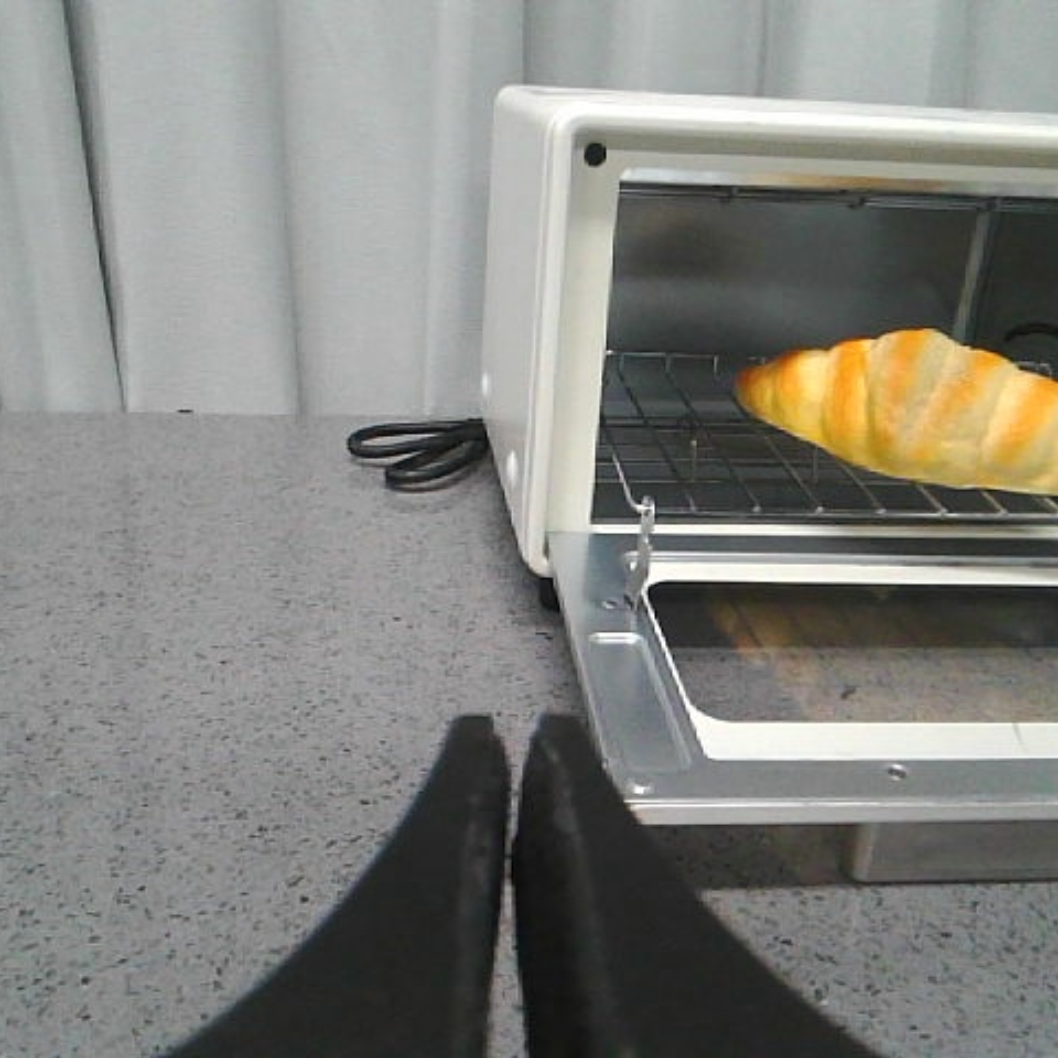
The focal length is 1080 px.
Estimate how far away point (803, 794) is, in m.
0.299
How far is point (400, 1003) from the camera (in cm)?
6.4
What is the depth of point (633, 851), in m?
0.084
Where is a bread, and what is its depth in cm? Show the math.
Location: (918, 406)
Opposite edges: (927, 481), (971, 349)
Size in the image = sqrt((971 - 927)^2 + (481 - 349)^2) = 139 px
True size ≈ 5.3 cm
Distance = focal length * true size / size in the image = 1080 * 5.3 / 139 = 41.2 cm
